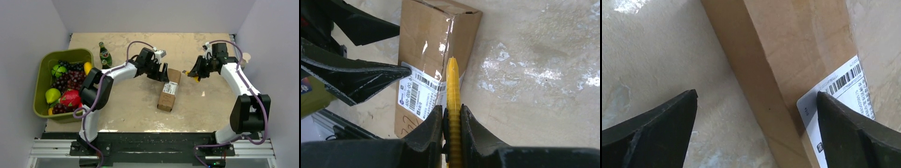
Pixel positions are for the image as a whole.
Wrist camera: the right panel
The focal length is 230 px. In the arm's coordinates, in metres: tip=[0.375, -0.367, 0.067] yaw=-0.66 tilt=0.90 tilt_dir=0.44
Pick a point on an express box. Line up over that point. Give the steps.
Express box: pixel (788, 32)
Going straight down, the gripper lands at: (727, 83)
Error right in the image ≈ 0.011 m
Error up in the image ≈ 0.040 m
Image right, in the arm's axes = (cos(yaw), sin(yaw)) = (cos(-0.66), sin(-0.66)) = (0.790, -0.613)
Image up, in the arm's axes = (-sin(yaw), cos(yaw)) = (0.613, 0.790)
Move = error right × image right + error up × image up = 0.011 × (0.790, -0.613) + 0.040 × (0.613, 0.790) = (0.033, 0.025) m
New position = tip + move = (0.375, -0.367) + (0.033, 0.025) = (0.408, -0.342) m
Distance to move = √(0.033² + 0.025²) = 0.041 m
Lined up to begin with (within 0.02 m)? 0.041 ≥ 0.02, so no
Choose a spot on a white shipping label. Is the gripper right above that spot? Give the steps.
White shipping label: pixel (845, 91)
Going straight down, the gripper lands at: (727, 83)
Error right in the image ≈ 0.065 m
Error up in the image ≈ -0.001 m
Image right, in the arm's axes = (cos(yaw), sin(yaw)) = (cos(-0.66), sin(-0.66)) = (0.790, -0.613)
Image up, in the arm's axes = (-sin(yaw), cos(yaw)) = (0.613, 0.790)
Move = error right × image right + error up × image up = 0.065 × (0.790, -0.613) + (-0.001) × (0.613, 0.790) = (0.051, -0.041) m
New position = tip + move = (0.375, -0.367) + (0.051, -0.041) = (0.426, -0.408) m
Distance to move = √(0.051² + (-0.041)²) = 0.065 m
Lined up (within 0.02 m)? 0.065 ≥ 0.02, so no
